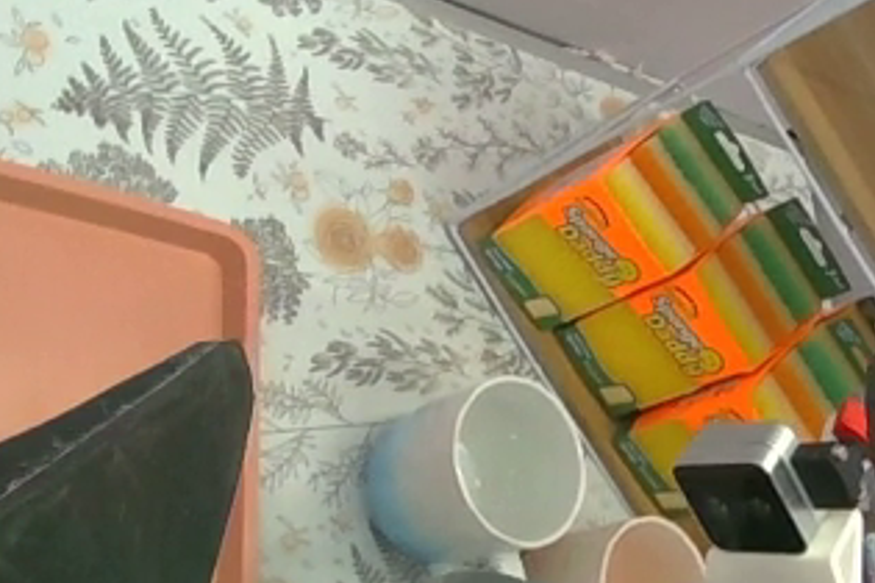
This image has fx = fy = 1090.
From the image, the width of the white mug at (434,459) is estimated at 11.5 centimeters.
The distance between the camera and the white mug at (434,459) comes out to 54.3 centimeters.
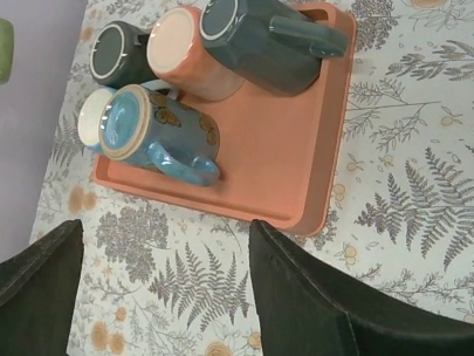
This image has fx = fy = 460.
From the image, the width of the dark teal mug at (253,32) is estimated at 7.3 centimeters.
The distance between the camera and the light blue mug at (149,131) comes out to 46.1 centimeters.
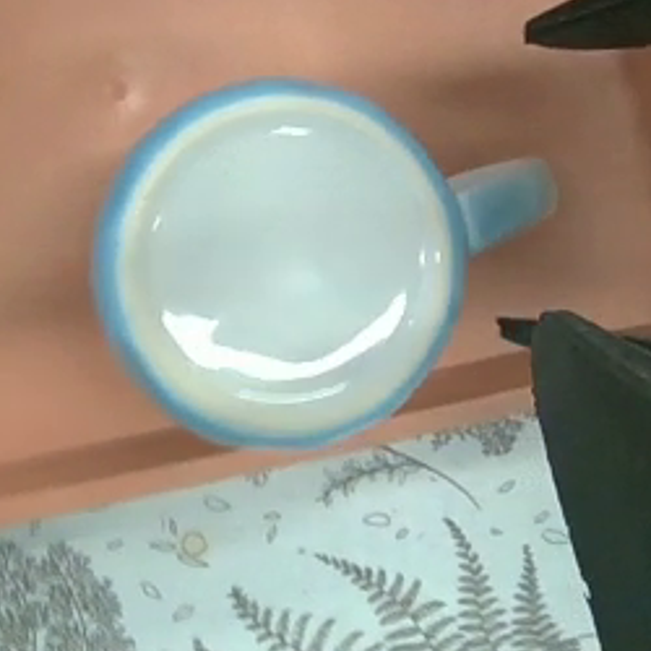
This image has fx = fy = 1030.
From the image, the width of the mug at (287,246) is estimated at 7.9 centimeters.
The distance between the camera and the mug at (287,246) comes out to 21.8 centimeters.
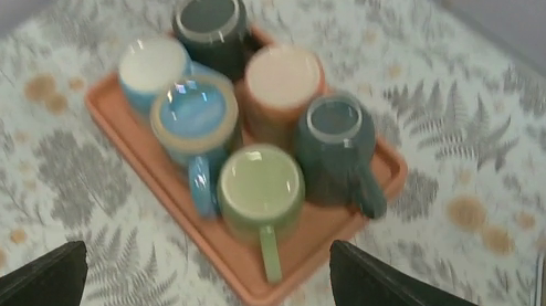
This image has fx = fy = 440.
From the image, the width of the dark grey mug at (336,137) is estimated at 6.5 centimeters.
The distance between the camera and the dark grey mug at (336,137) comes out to 37.4 centimeters.
